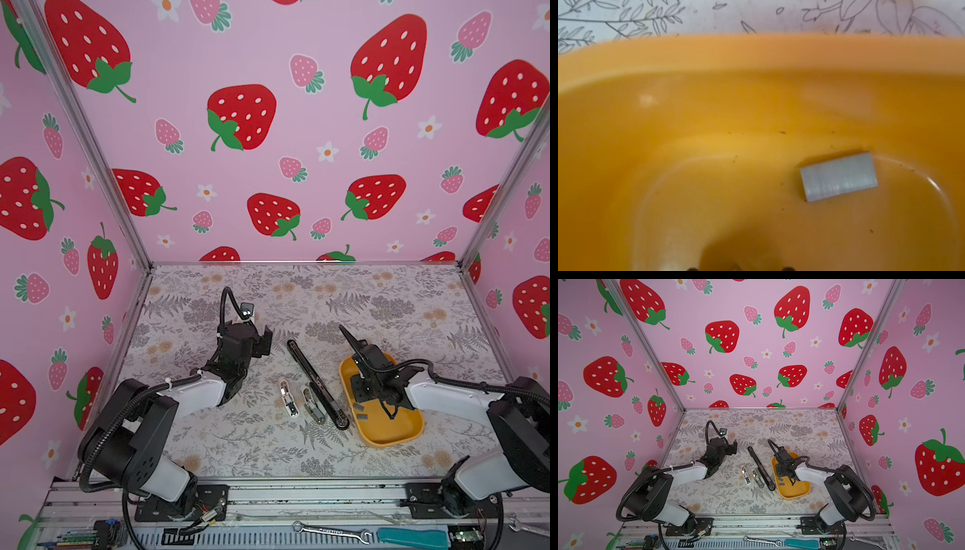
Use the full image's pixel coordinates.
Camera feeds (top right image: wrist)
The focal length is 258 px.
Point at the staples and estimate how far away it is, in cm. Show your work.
Position in the image: (839, 177)
Edges: (803, 185), (875, 168)
Span in pixels = √((875 - 803)² + (185 - 168)²) = 74 px
Actual span ≈ 2.7 cm
Depth = focal length · actual span / span in pixels = 258 · 2.7 / 74 = 9.4 cm
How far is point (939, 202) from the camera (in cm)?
9.9
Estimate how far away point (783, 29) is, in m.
0.107
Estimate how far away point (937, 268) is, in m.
0.099
